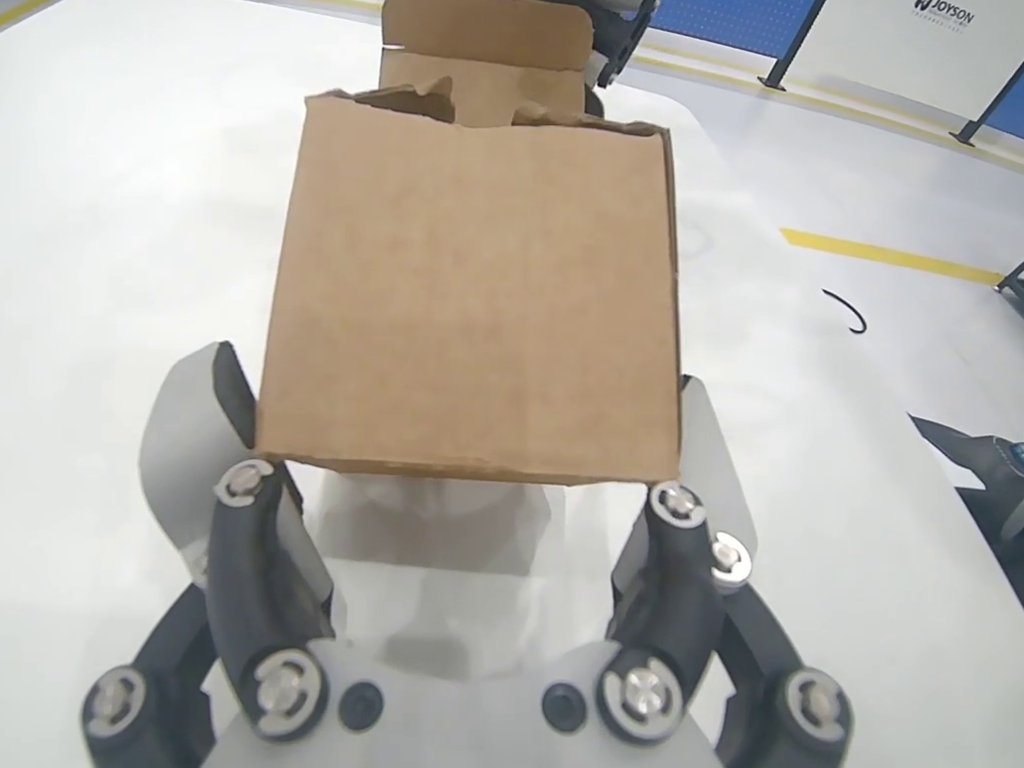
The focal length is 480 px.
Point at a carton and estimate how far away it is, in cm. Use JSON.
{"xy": [473, 286], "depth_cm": 9.8}
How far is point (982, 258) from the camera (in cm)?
175.7
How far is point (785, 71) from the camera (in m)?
2.68
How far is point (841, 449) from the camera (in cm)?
21.7
